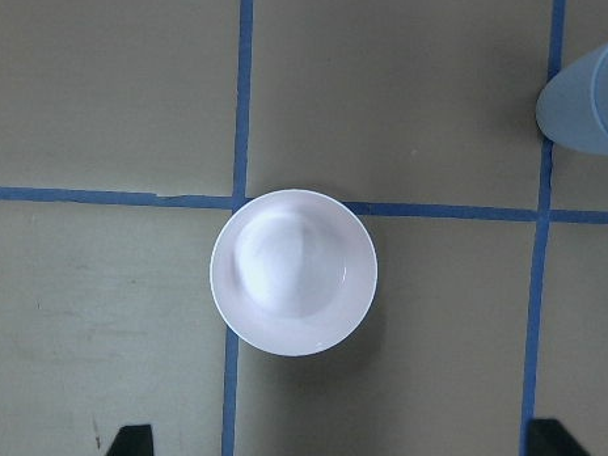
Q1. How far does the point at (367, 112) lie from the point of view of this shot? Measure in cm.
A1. 47.2

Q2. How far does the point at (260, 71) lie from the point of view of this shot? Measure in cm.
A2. 46.6

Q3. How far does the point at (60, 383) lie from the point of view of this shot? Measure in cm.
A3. 47.6

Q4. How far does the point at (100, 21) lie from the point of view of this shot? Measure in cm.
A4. 45.6

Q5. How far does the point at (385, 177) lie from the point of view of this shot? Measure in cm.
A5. 47.7

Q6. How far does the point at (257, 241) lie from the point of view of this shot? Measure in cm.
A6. 47.1

